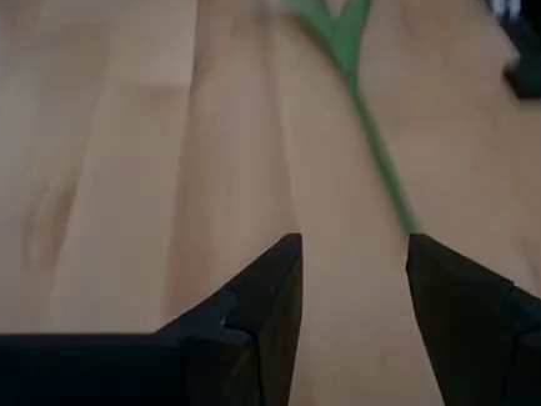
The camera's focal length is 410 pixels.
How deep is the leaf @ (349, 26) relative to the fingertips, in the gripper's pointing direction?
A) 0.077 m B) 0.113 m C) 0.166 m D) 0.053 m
C
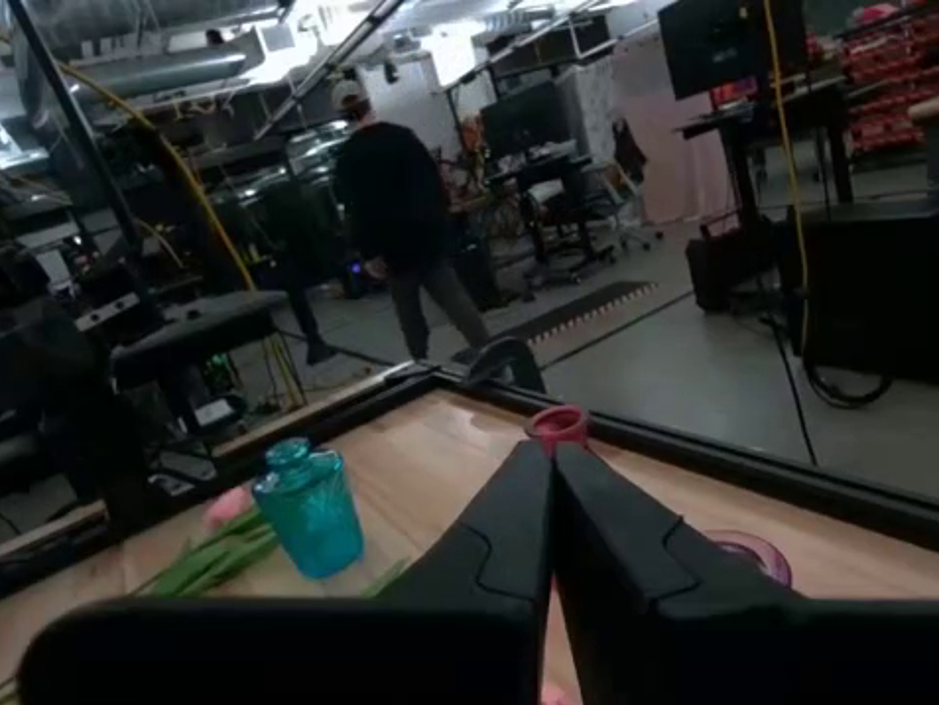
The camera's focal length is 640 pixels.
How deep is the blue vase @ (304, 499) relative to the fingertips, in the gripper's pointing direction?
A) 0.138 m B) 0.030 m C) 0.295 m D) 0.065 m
C
